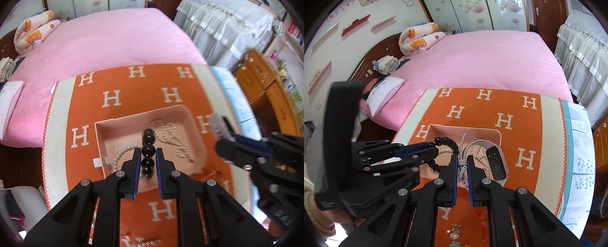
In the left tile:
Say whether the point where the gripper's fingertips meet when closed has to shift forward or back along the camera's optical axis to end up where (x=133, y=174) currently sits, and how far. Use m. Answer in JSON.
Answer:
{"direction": "back", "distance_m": 0.052}

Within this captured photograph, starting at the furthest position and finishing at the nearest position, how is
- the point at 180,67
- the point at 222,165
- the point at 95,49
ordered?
the point at 95,49 → the point at 180,67 → the point at 222,165

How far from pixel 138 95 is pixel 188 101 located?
12.8 cm

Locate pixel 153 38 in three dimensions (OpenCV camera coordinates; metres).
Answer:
(0.026, -0.546, 0.651)

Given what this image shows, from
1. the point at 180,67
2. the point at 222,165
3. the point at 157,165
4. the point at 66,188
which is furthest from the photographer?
the point at 180,67

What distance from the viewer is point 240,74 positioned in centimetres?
81.3

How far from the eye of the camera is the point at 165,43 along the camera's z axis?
62.9 cm

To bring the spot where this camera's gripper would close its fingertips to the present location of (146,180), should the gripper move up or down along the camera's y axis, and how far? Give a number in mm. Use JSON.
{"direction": "down", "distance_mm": 70}

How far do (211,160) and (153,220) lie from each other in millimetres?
184

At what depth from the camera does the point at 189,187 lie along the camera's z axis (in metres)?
0.06

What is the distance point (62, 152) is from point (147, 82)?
281mm

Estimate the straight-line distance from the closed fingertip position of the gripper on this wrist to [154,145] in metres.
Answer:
0.10

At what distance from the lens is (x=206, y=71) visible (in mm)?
355

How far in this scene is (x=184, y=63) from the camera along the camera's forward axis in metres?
0.56

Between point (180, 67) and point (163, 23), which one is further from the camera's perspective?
point (163, 23)

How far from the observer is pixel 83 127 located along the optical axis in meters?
0.24

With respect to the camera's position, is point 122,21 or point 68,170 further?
point 122,21

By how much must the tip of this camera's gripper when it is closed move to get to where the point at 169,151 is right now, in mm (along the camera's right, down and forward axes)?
(43, 30, 101)

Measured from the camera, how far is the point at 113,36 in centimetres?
64.7

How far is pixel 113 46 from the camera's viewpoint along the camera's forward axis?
0.58m

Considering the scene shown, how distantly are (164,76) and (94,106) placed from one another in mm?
208

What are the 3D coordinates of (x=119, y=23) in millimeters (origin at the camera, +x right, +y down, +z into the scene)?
(-279, -906, 790)

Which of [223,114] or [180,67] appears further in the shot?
[180,67]

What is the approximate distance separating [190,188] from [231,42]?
1.26 meters

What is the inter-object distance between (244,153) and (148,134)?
103 mm

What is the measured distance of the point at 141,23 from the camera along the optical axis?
79.0cm

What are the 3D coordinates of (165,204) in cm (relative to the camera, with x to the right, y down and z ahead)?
(3.2, 16.7, 18.6)
